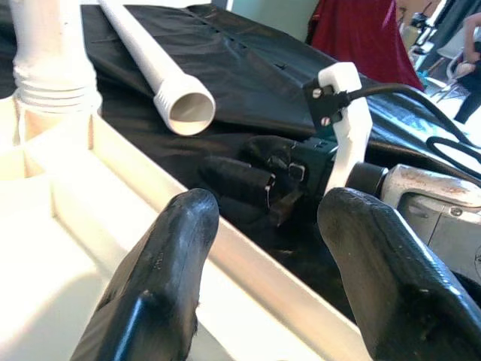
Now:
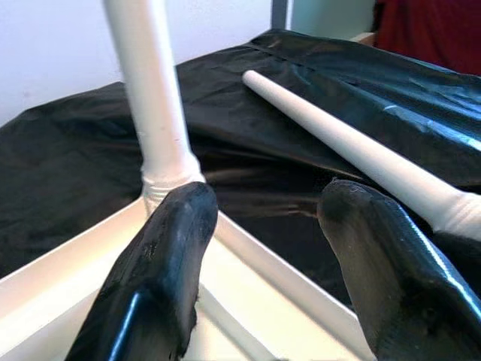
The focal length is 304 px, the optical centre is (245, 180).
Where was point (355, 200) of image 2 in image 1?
on the gripper
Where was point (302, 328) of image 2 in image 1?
hidden
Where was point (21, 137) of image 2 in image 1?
out of view
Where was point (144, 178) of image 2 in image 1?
[16, 69]
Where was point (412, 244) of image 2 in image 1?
on the gripper
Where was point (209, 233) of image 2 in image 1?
on the gripper
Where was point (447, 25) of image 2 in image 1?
[365, 51]
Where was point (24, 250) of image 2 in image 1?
out of view
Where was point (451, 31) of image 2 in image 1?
[367, 58]
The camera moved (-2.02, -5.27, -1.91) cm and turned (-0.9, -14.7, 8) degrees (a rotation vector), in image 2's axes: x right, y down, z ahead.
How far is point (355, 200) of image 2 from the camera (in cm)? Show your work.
Same point in image 1: it moves with the camera, so can't triangulate
Depth by eye: about 7.8 cm
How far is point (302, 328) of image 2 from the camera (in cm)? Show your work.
Same point in image 1: hidden, so can't triangulate
Depth by eye: about 18.4 cm
